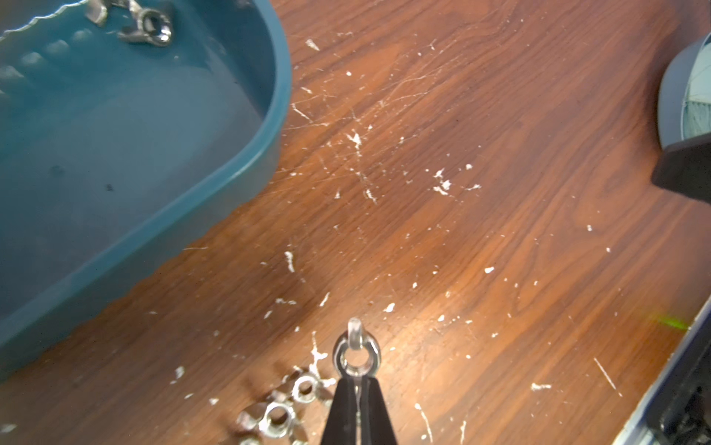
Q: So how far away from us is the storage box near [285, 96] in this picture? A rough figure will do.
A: 4 inches
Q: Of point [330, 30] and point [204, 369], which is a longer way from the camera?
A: point [330, 30]
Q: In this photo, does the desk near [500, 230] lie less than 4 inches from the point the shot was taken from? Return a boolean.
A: false
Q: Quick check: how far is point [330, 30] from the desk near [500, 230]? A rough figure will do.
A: 7 inches
